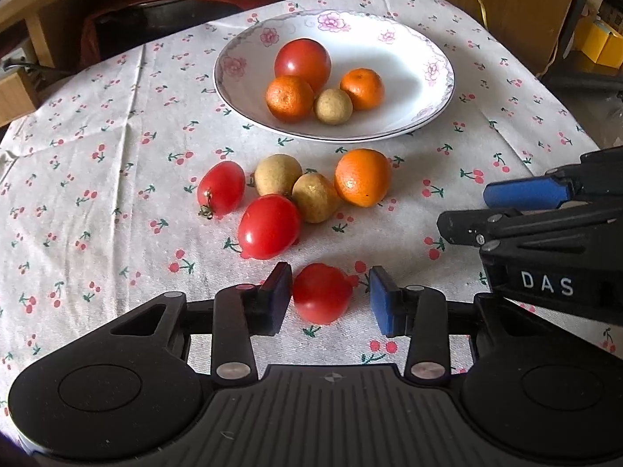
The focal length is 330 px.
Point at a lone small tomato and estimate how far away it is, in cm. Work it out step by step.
Pixel: (322, 293)
Opposite edges: (312, 323), (329, 266)
Size in the image = sqrt((329 - 312)^2 + (323 - 266)^2) = 59 px
True size: about 2.8 cm
Depth = focal length * true size / size in the image = 330 * 2.8 / 59 = 15.7 cm
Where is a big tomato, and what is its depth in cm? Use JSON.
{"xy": [302, 62], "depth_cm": 21.9}
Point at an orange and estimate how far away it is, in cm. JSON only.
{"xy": [362, 177], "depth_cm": 17.7}
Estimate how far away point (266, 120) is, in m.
0.21
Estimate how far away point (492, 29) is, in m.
0.43
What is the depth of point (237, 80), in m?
0.23
